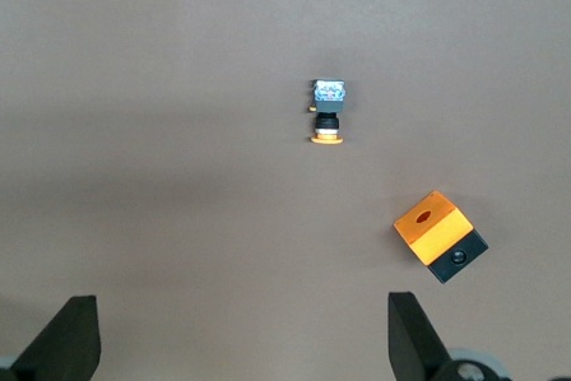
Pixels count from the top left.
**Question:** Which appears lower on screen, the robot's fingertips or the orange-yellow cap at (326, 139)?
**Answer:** the robot's fingertips

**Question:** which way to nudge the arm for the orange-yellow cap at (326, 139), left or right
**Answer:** right

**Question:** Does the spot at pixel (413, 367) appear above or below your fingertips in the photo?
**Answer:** below

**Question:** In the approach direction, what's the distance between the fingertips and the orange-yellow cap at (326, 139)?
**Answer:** approx. 43.4 centimetres

